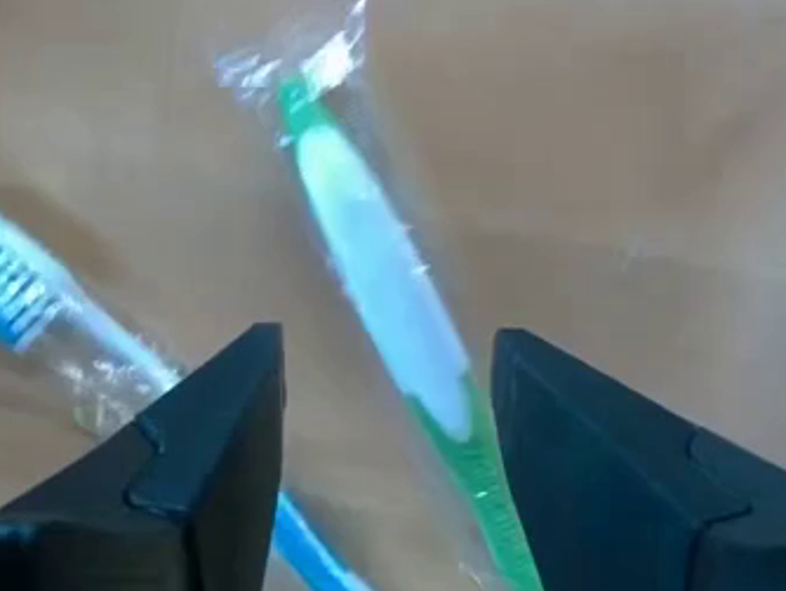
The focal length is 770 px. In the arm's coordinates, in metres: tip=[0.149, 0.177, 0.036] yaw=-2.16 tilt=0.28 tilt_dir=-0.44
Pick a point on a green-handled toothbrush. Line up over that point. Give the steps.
Green-handled toothbrush: at (372, 253)
Going straight down, the gripper lands at: (375, 327)
Gap right in the image ~ 0.000 m
Gap up in the image ~ 0.013 m
Image right, in the arm's axes = (cos(yaw), sin(yaw)) = (cos(-2.16), sin(-2.16)) = (-0.556, -0.831)
Image up, in the arm's axes = (-sin(yaw), cos(yaw)) = (0.831, -0.556)
Move = gap right * image right + gap up * image up = 0.000 * (-0.556, -0.831) + 0.013 * (0.831, -0.556) = (0.011, -0.007) m
New position = tip + move = (0.149, 0.177) + (0.011, -0.007) = (0.160, 0.170) m
Length of the move = sqrt(0.011**2 + (-0.007)**2) = 0.013 m
Lined up to begin with (within 0.02 m)? 0.013 < 0.02, so yes
